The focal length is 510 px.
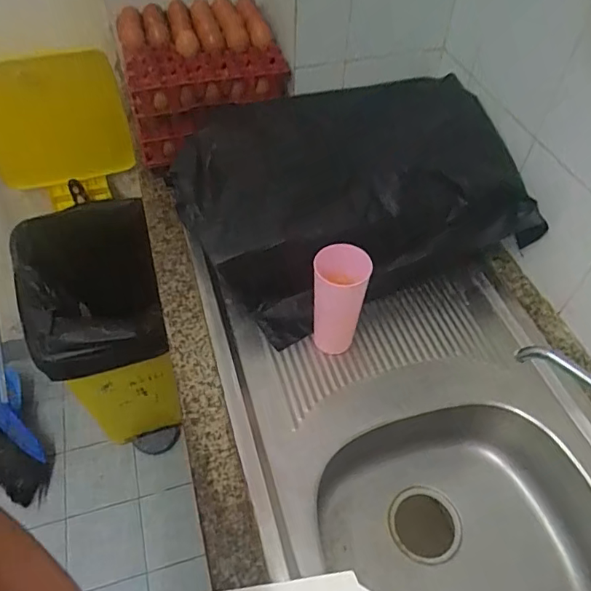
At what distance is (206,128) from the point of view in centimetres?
95.7

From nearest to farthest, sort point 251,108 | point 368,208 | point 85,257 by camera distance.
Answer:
point 368,208 < point 251,108 < point 85,257

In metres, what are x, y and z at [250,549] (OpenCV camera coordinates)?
(-0.053, 0.298, 0.597)

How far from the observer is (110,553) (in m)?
1.36

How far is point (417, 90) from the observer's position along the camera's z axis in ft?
3.22

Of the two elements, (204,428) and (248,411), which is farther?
(248,411)

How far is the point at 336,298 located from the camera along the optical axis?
0.73 metres

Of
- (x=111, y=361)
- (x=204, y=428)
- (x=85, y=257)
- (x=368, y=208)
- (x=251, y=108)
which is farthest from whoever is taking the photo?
(x=85, y=257)

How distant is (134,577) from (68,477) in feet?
1.14

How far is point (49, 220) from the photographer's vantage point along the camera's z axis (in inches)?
49.03

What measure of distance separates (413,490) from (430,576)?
114 millimetres

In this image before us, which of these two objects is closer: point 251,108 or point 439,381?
point 439,381

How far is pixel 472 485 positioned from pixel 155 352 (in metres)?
0.69

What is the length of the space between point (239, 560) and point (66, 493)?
1071 millimetres

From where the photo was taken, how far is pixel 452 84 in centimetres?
99.0

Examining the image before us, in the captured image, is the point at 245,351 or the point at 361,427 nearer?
the point at 361,427

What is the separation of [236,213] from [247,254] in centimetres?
12.0

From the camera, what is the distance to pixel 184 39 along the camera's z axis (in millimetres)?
1048

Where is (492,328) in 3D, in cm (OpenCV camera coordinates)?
(33.0, 5.6, 85.4)

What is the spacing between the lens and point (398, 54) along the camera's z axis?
3.318ft

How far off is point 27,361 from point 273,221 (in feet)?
3.92

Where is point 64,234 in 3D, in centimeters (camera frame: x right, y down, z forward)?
(-56.4, -14.8, 124.1)

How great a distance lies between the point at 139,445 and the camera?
1.50 metres
